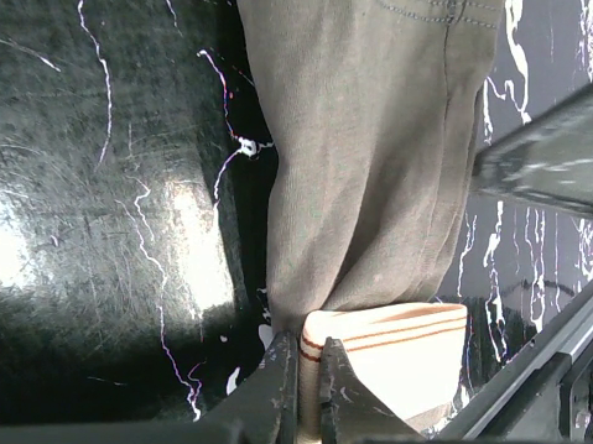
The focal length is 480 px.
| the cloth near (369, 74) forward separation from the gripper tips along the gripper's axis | 2.3in |
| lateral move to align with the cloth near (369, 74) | 0.6in right |
